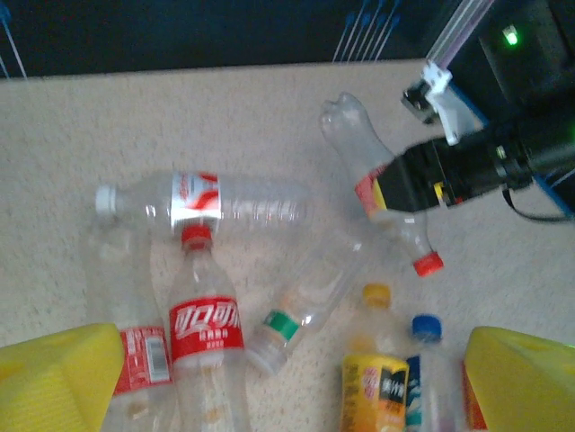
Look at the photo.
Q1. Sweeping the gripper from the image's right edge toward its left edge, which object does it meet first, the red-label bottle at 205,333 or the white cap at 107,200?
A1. the red-label bottle

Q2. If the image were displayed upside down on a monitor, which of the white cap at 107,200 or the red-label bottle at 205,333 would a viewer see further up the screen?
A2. the red-label bottle

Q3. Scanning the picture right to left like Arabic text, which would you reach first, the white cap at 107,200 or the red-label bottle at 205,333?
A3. the red-label bottle

